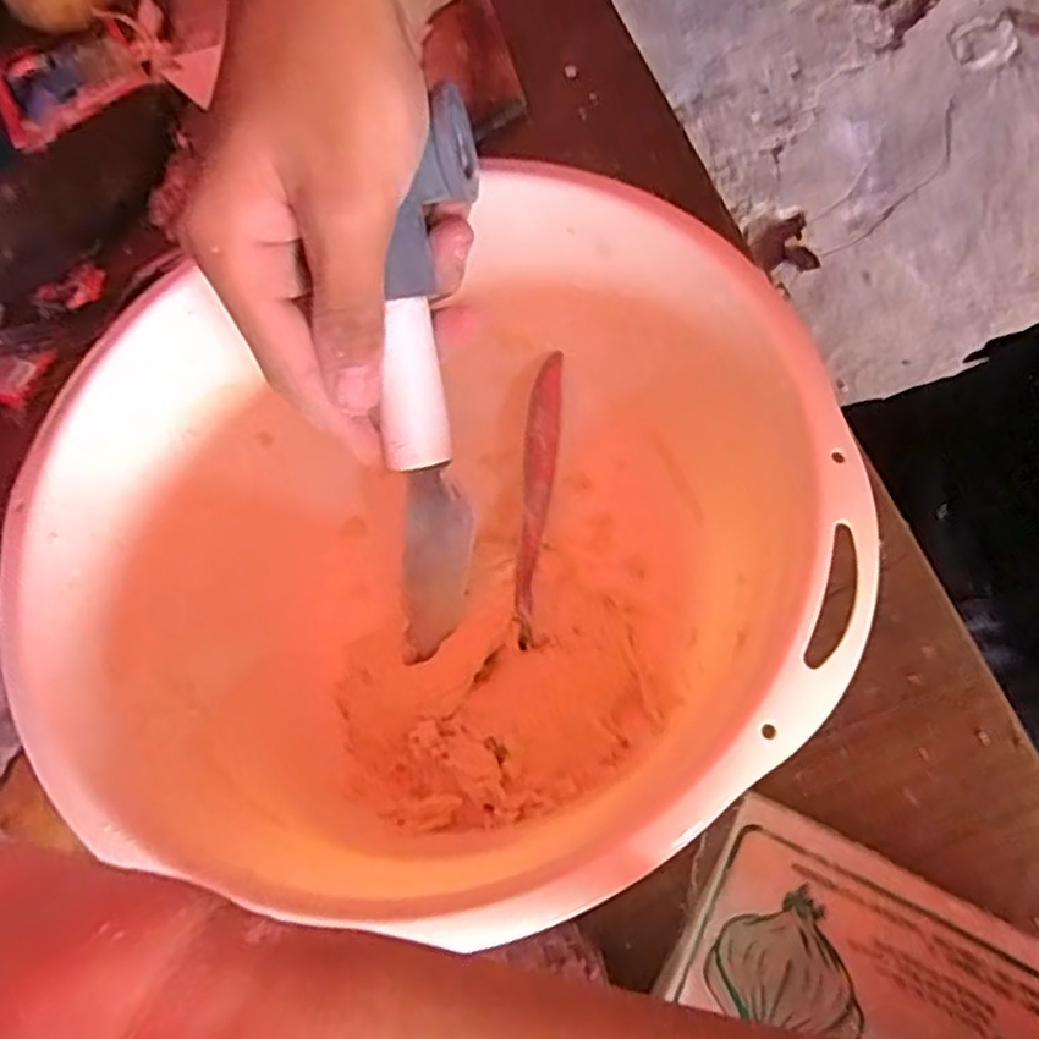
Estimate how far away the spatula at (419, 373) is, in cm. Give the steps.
Edge pixels: (433, 91), (426, 660)
Real span ≈ 19.1 cm
Span in the image = √((433 - 426)² + (660 - 91)²) = 569 px
Focal length ≈ 830 px
Depth = focal length × real span / span in the image = 830 × 19.1 / 569 = 27.9 cm
